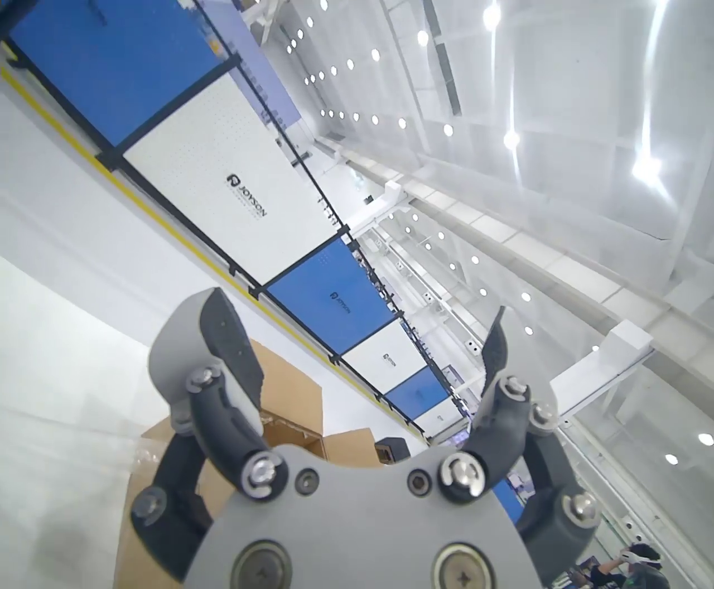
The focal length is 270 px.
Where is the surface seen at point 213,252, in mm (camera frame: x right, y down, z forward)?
(-1383, -385, 2402)

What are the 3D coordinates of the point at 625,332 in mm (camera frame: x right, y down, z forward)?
(4491, 651, 4348)

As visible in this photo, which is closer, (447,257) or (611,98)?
(611,98)

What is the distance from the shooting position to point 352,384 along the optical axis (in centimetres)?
379.2

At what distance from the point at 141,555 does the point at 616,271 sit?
6903 millimetres

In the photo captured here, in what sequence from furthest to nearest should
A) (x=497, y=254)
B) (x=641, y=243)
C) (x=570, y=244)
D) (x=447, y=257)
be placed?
(x=447, y=257) > (x=497, y=254) > (x=570, y=244) > (x=641, y=243)

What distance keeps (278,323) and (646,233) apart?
5908 mm

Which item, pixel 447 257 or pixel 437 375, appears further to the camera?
pixel 447 257

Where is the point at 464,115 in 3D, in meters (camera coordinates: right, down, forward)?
(2.146, -3.875, 5.599)

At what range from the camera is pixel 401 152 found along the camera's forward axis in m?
7.747

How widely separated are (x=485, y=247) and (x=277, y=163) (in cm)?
606.0

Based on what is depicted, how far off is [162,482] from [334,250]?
270.3 cm

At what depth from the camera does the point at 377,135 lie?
26.473 feet

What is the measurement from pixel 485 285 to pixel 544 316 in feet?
5.594

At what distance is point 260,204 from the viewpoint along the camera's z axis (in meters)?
2.238

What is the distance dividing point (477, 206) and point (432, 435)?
5.655 m

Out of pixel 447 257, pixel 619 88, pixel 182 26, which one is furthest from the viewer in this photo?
pixel 447 257

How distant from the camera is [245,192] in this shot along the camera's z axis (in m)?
2.148

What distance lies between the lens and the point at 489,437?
0.223 ft

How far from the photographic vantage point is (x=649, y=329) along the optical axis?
4.256m

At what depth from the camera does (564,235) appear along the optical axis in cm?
542.1

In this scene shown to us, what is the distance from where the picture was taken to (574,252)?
5406 millimetres

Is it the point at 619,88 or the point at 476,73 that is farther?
the point at 476,73
